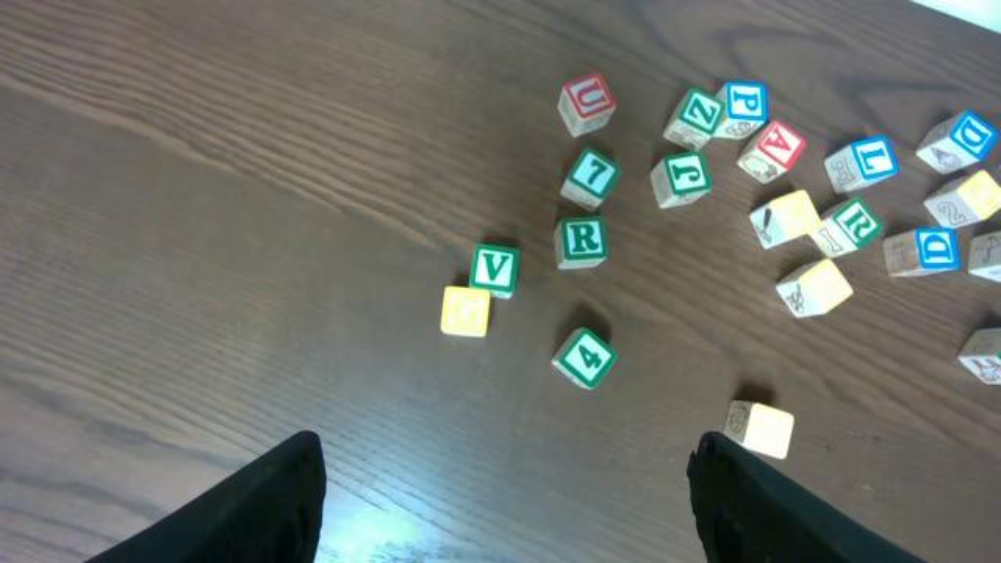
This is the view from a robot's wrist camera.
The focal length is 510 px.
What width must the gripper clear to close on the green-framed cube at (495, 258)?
Around 32 millimetres
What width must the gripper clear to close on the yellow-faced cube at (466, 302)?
Around 30 millimetres
